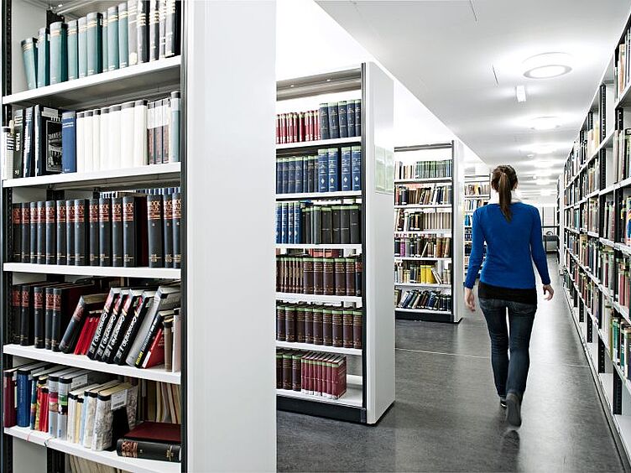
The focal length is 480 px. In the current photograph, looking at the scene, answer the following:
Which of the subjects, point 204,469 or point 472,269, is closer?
point 204,469

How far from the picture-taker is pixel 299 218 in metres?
3.53

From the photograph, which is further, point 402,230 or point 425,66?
point 402,230

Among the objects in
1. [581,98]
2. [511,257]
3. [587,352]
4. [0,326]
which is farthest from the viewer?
[581,98]

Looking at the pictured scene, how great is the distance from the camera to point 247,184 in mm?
1809

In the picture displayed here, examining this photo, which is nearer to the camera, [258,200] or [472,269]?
[258,200]

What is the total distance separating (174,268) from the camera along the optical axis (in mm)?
1667

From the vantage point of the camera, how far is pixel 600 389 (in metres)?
3.66

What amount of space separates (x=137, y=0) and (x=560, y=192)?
41.8 ft

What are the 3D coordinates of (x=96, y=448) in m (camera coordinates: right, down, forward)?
(-0.84, 0.82, 1.84)

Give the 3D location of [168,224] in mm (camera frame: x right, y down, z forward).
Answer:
(-526, -43, 1699)

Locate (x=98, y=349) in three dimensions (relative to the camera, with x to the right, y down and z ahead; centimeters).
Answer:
(-85, 44, 186)

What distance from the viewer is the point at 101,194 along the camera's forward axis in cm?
272

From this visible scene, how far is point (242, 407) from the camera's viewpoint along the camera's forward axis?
177 cm

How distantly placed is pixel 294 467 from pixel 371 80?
243 cm

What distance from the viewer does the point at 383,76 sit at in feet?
11.0

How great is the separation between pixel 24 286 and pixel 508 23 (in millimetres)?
4158

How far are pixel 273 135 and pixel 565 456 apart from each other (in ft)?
7.99

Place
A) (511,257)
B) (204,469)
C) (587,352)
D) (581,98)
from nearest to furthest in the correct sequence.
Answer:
(204,469) → (511,257) → (587,352) → (581,98)

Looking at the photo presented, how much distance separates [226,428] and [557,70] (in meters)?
5.18

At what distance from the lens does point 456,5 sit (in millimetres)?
3767

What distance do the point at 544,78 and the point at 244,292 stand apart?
17.2ft

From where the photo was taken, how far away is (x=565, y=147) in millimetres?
10567
